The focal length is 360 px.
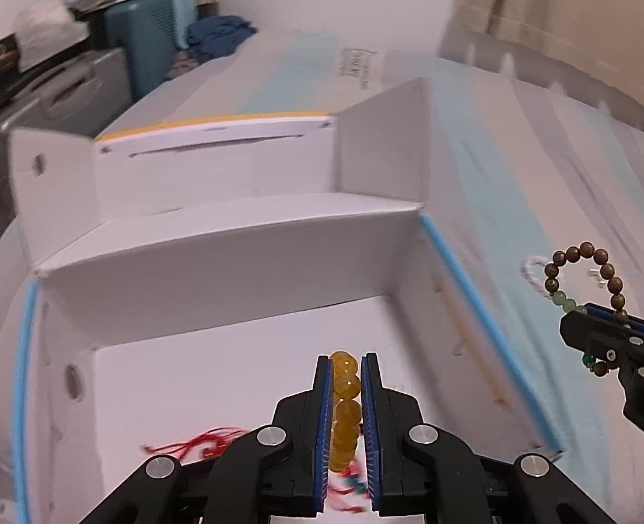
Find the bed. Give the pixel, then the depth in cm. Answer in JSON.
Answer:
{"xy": [553, 180], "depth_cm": 64.3}

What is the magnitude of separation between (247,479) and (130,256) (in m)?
0.23

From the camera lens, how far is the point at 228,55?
95.4 centimetres

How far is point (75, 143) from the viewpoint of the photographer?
32.5 cm

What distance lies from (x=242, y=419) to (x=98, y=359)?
0.16 meters

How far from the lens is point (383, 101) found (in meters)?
0.35

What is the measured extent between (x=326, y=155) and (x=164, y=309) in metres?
0.31

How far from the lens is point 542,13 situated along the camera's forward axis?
0.79 meters

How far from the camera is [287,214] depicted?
28.9 centimetres

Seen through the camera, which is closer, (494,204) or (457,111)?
(494,204)

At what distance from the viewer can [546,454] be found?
0.17 meters

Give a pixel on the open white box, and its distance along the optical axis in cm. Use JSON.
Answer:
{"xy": [231, 274], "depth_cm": 29.2}

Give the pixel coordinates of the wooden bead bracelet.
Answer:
(582, 274)

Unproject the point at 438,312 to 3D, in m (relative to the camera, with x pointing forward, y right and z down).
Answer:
(0.293, 0.100, 0.043)

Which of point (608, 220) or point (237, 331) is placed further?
point (608, 220)

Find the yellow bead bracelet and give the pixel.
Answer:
(345,401)

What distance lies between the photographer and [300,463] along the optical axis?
0.07 m

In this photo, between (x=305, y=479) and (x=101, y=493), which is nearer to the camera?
(x=305, y=479)

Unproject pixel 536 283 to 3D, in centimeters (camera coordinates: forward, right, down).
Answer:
(41.1, 28.1, 2.4)

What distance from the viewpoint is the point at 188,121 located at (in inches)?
17.05

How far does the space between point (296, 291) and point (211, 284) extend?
0.264 ft
